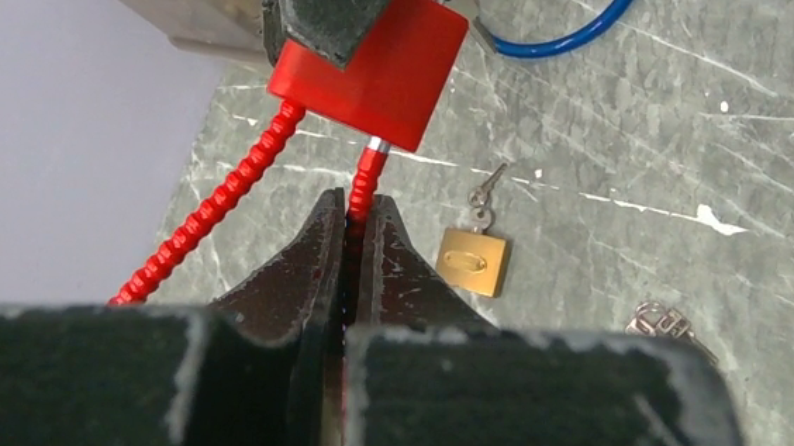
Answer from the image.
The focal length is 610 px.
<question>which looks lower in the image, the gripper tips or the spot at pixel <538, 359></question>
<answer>the spot at pixel <538, 359></answer>
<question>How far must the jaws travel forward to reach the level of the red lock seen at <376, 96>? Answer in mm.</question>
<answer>6 millimeters</answer>
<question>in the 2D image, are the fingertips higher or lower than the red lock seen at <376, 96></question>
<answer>lower</answer>
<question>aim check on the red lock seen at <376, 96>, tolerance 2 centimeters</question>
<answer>no</answer>
